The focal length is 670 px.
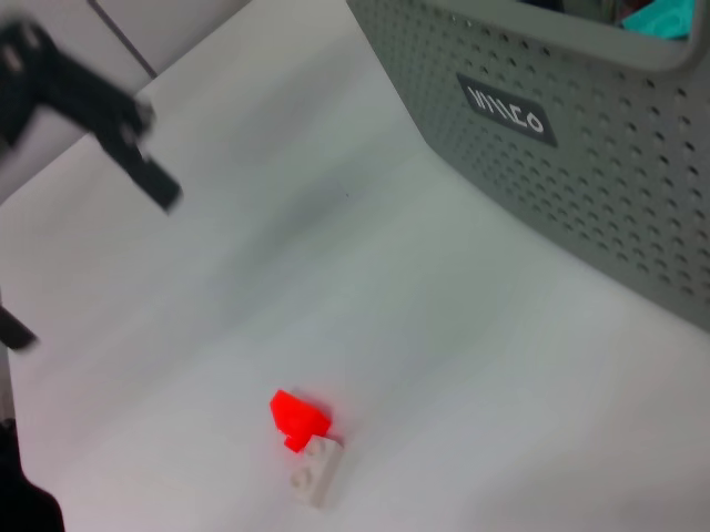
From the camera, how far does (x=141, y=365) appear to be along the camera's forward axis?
0.46m

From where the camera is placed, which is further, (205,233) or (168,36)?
(168,36)

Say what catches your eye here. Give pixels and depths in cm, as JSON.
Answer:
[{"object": "block", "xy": [302, 427], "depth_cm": 34.1}, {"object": "bin", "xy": [576, 144], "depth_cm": 24.7}]

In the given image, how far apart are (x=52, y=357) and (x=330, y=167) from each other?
0.833 feet

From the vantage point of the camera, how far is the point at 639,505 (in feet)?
0.85

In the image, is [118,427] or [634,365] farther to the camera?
[118,427]

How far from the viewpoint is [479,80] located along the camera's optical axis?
0.906ft

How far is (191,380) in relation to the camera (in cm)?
42.2

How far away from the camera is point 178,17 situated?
2.363 ft

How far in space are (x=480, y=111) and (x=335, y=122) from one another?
0.23 m

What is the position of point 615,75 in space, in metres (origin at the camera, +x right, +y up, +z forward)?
(0.075, 0.057, 0.200)

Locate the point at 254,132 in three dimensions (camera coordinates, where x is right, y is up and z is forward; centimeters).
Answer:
(-9.0, 11.6, 56.7)

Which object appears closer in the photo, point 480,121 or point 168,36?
point 480,121

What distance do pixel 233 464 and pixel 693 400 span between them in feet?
0.75

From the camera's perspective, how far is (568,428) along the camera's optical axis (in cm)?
29.0

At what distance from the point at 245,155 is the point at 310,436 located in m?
0.28

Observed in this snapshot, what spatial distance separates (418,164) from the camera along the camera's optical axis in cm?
44.0

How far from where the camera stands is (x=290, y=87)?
583mm
